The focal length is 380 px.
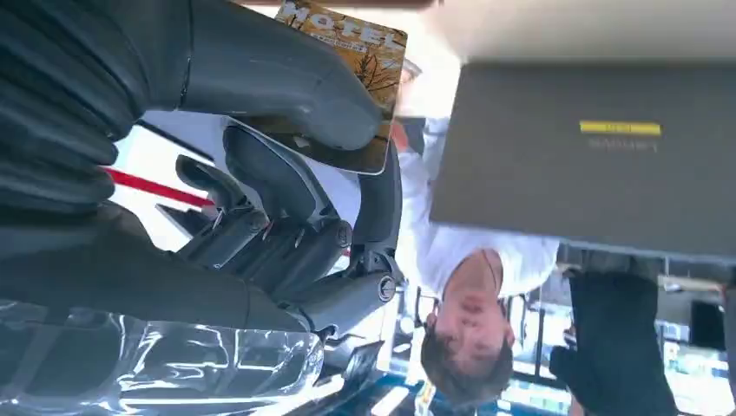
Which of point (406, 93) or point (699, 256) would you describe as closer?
point (699, 256)

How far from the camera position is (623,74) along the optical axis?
0.434 metres

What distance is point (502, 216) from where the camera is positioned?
369 mm

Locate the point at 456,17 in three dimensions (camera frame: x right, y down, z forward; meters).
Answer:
(0.099, -0.218, 0.420)

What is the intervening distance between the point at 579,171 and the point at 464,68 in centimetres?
20.2

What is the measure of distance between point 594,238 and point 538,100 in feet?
0.603

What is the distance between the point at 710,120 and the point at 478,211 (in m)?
0.255

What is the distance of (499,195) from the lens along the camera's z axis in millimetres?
382

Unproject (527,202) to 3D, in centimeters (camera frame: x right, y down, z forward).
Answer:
(15.7, -0.8, 37.2)

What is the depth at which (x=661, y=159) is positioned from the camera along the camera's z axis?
0.367 meters

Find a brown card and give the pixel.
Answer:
(358, 39)

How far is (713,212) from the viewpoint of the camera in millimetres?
330

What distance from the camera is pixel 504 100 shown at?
44.6 cm

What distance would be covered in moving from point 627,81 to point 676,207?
0.561 feet

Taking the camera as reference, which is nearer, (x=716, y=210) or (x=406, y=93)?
(x=716, y=210)

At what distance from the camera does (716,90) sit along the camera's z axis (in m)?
0.396

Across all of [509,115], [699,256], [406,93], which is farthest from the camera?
[406,93]

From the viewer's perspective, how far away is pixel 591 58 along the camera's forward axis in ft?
1.454
